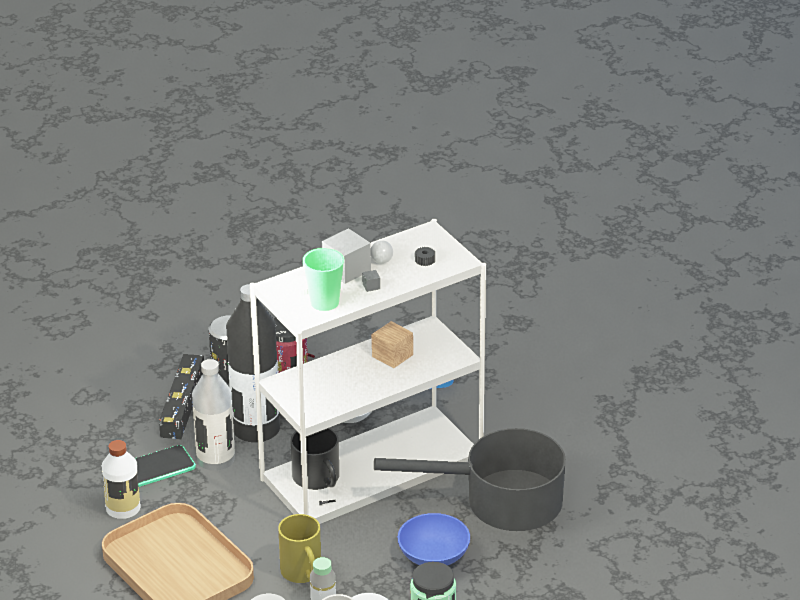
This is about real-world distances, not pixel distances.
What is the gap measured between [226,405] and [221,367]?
0.855 feet

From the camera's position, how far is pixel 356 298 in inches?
169.88

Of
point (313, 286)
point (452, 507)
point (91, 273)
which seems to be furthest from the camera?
point (91, 273)

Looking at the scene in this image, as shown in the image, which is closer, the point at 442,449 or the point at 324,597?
the point at 324,597

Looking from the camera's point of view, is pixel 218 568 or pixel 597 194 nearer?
pixel 218 568

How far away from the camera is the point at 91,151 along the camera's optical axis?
5.485m

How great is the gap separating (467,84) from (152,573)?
1.701 m

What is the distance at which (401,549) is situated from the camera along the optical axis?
439.7 cm

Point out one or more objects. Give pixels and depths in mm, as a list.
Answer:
- bottle (213, 419): 4555 mm
- gear (425, 256): 4383 mm

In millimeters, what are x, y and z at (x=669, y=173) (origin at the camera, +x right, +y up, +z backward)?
(564, 265, -5396)

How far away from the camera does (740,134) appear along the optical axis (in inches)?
217.21

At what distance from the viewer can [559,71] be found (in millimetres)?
5735

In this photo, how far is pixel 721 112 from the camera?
5590mm

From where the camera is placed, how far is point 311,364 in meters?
4.508

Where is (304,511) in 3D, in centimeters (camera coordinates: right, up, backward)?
(-16.5, -36.6, -446.4)

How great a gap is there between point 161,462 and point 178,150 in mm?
1051

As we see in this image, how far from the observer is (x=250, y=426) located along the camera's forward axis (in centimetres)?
466.6

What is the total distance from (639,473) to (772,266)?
70.9 cm
